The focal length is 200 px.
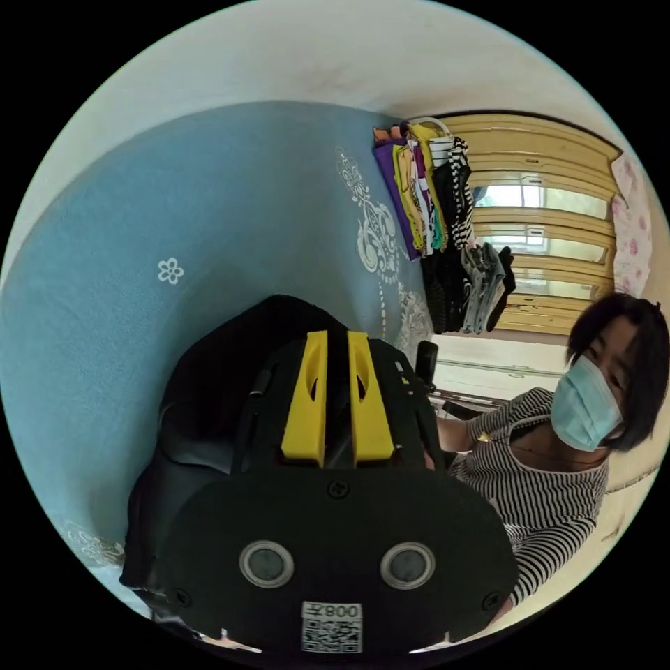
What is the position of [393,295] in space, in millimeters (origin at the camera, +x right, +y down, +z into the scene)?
(151, -126, 531)

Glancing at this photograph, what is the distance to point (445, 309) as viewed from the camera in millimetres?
871

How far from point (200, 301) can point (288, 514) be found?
0.183m

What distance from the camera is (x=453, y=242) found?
541 millimetres

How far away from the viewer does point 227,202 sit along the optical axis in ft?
0.519

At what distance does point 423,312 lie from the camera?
829 millimetres

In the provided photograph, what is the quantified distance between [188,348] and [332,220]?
29.2 centimetres

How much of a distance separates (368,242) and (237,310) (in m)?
0.336

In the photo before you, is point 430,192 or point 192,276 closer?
point 192,276

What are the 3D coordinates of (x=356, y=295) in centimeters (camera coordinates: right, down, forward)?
(3.5, -8.8, 37.8)

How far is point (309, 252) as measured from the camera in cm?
26.7

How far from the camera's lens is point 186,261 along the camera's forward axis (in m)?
0.139

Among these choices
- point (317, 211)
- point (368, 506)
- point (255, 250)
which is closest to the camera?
point (368, 506)

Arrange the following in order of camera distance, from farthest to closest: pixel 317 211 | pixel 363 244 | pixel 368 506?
pixel 363 244 → pixel 317 211 → pixel 368 506

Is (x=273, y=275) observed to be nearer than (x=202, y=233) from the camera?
No

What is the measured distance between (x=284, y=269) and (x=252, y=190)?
4.26 inches

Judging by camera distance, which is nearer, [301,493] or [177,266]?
[301,493]

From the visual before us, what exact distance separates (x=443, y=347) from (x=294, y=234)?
3.067 meters

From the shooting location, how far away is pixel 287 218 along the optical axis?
8.90 inches

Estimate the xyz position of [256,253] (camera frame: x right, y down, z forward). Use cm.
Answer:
(-9.3, -9.8, 19.9)

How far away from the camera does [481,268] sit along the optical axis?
68.2cm

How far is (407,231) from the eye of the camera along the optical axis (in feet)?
1.910

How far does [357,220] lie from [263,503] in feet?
1.446
